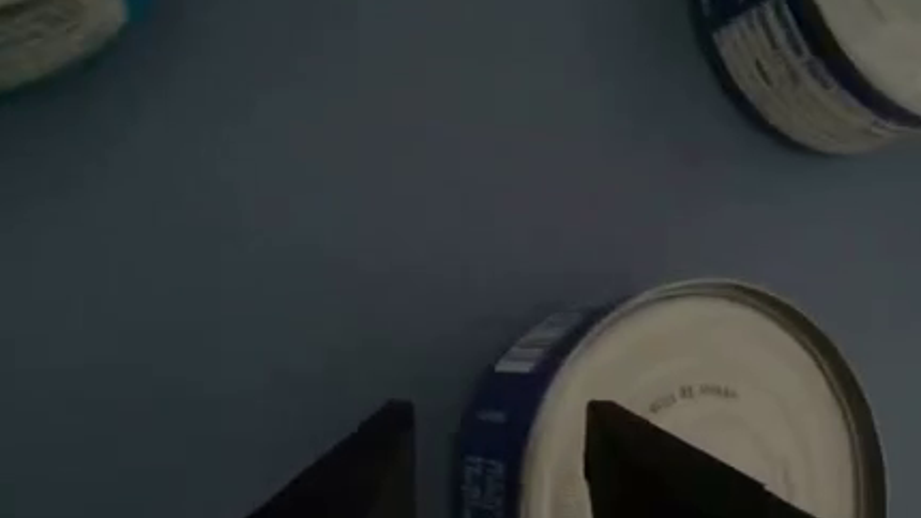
[request] The blue-labelled tin @ (x=870, y=18) — how much sideways and how much up or down to line up? Answer in cm.
[reply] The offset is 9.0 cm to the right and 6.3 cm up.
